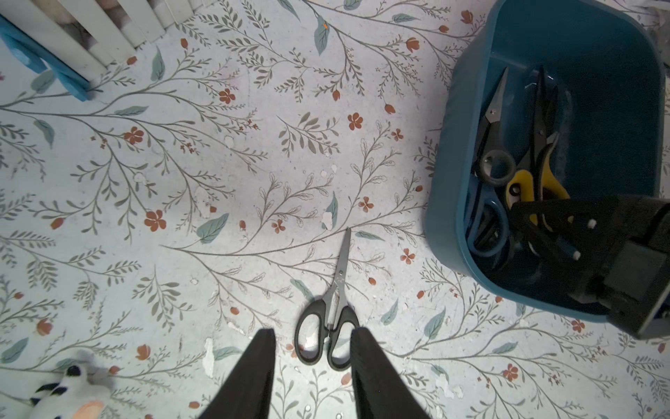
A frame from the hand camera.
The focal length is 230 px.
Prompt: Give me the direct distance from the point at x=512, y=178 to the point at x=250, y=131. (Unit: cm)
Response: Straight line: 25.1 cm.

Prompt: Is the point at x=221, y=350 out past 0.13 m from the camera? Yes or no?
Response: Yes.

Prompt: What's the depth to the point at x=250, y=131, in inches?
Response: 8.7 in or so.

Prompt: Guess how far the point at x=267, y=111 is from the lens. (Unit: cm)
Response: Somewhere near 22.3 cm.

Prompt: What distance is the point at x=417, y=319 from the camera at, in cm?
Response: The camera is 21.6 cm from the point at x=417, y=319.

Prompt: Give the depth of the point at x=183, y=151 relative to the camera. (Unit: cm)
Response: 21.3 cm or so.

